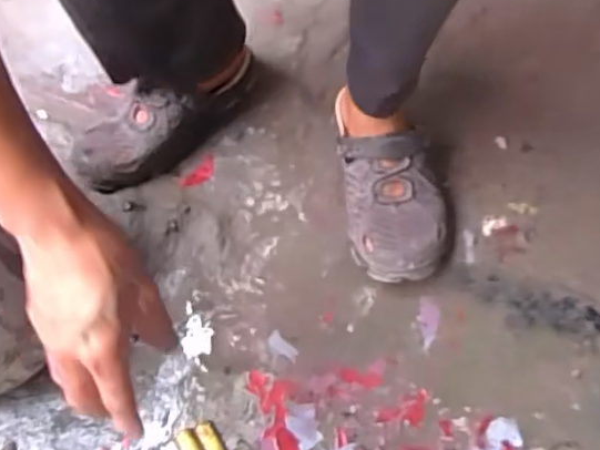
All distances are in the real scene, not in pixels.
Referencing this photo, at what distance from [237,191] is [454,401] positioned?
1.135 ft

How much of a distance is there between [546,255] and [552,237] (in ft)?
0.085

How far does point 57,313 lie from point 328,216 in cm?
42.5

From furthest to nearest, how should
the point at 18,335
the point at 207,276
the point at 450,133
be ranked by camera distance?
1. the point at 450,133
2. the point at 207,276
3. the point at 18,335

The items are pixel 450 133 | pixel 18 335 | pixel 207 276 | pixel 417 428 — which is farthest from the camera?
pixel 450 133

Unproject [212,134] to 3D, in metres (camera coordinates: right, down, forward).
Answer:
(-0.107, -0.108, 0.849)

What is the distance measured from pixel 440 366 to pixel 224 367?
0.763 ft

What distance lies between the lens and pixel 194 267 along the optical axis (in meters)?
0.770

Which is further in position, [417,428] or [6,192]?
[417,428]

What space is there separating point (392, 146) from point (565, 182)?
23.1cm

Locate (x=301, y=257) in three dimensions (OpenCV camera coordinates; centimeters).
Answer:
(0.1, 3.9, 78.1)

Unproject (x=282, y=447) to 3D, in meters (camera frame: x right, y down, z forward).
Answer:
(-0.018, 0.230, 0.685)

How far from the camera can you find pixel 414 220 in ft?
2.462

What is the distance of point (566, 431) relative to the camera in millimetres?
678

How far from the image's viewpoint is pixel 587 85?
89.2 centimetres

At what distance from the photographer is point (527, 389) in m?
0.703

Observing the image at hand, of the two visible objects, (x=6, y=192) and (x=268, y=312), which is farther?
(x=268, y=312)

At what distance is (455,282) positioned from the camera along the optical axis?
759mm

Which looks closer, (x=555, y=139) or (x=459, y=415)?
(x=459, y=415)

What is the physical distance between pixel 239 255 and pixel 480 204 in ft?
0.945

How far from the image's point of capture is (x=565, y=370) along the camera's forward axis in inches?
27.87

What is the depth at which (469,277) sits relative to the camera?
2.497ft

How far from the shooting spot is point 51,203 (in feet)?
1.307
